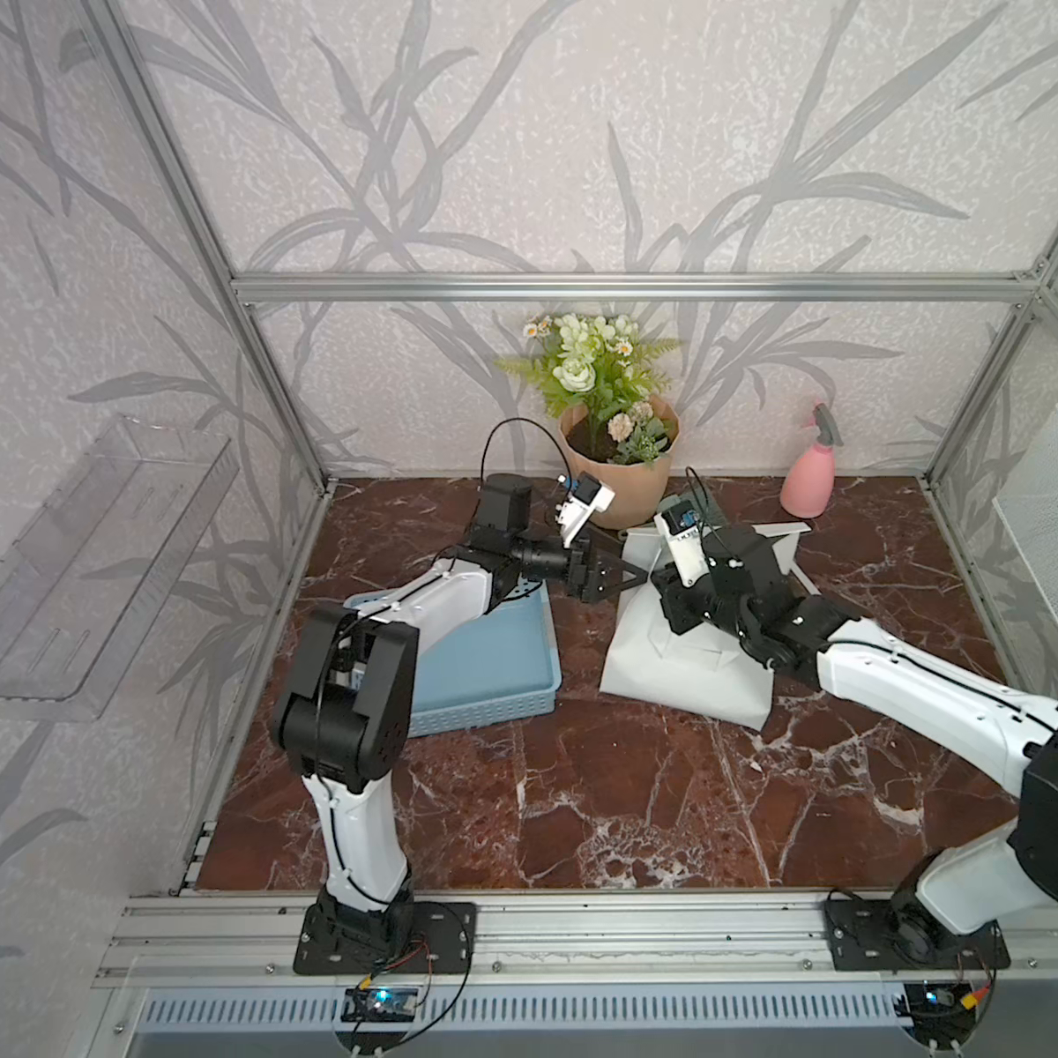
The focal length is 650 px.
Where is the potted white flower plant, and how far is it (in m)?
(602, 376), 0.943 m
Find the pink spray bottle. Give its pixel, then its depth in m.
(808, 492), 1.146 m
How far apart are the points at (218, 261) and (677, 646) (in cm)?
83.2
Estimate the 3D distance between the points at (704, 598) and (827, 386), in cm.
60.5
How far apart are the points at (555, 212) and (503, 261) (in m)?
0.105
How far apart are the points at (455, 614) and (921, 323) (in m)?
0.874
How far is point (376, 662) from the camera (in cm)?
51.7
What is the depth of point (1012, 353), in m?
1.035
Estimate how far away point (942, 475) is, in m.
1.243
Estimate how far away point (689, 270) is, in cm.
97.0
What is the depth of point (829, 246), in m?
0.944
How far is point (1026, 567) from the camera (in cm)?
83.6
